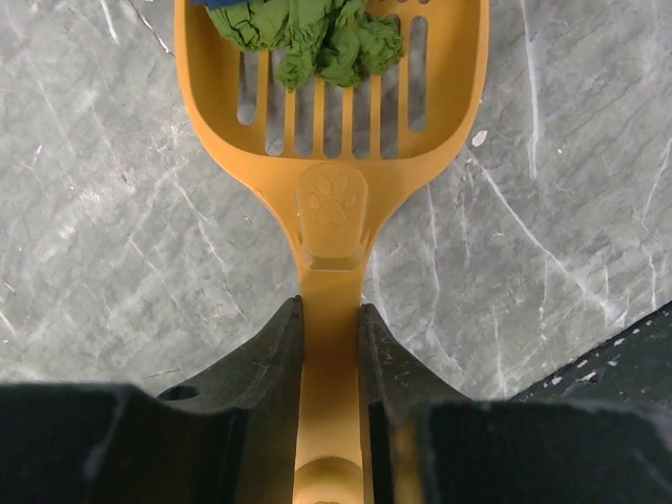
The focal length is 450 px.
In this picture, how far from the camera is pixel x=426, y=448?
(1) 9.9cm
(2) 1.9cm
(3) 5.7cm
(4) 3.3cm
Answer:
4
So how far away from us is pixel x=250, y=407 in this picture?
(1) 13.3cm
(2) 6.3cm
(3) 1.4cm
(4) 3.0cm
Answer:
2
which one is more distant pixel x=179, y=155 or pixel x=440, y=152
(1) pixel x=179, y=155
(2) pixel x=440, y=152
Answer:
1
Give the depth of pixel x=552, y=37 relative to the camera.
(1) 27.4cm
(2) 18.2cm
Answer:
2
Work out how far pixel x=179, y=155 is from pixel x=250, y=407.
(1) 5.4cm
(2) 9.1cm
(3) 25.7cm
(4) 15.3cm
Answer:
4
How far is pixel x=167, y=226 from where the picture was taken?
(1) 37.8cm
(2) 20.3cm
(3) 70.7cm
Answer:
2
